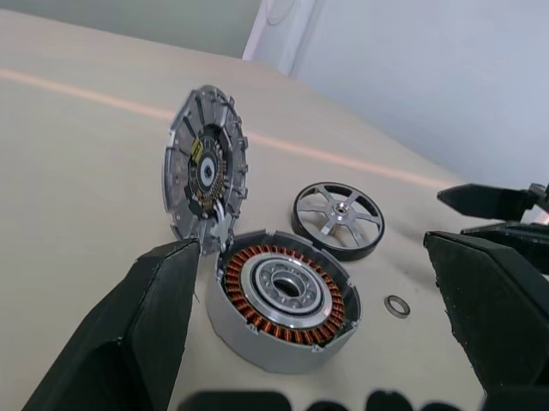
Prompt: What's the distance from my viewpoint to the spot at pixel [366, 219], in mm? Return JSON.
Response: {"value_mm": 262}

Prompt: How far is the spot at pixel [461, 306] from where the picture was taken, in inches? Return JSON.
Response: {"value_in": 3.4}

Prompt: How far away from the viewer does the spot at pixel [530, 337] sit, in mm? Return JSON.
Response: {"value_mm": 63}

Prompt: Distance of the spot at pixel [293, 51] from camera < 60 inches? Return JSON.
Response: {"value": true}

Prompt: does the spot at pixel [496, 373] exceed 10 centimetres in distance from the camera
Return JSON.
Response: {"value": false}

